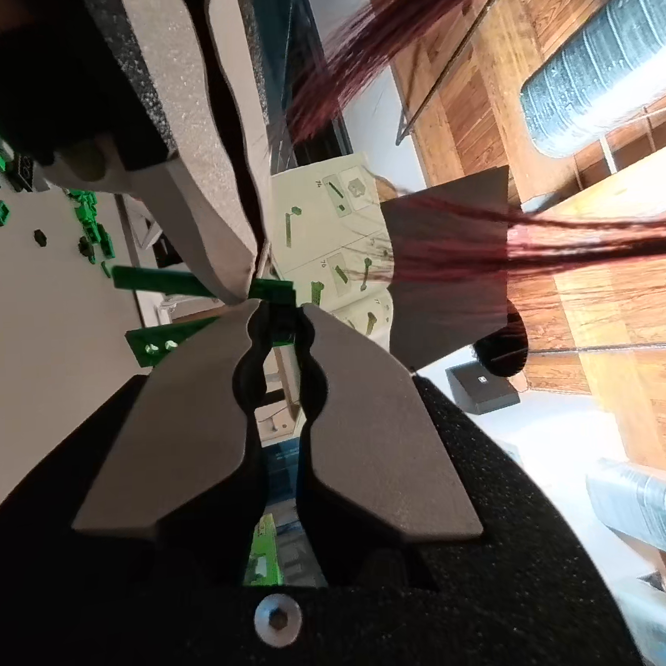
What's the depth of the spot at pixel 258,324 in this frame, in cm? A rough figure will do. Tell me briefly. The depth of the spot at pixel 258,324 is 11 centimetres.
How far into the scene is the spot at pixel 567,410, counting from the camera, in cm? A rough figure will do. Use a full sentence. Measured from the camera, the spot at pixel 567,410 is 343 centimetres away.
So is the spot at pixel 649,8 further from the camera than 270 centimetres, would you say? no
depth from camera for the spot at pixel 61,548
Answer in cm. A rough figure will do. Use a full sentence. The z-distance from the camera to the spot at pixel 61,548 is 6 centimetres.
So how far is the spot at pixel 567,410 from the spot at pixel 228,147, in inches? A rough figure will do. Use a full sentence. The distance of the spot at pixel 567,410 from the spot at pixel 228,147 is about 150 inches.
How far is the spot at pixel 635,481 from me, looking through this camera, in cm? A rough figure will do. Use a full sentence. The spot at pixel 635,481 appears at a camera distance of 266 centimetres.
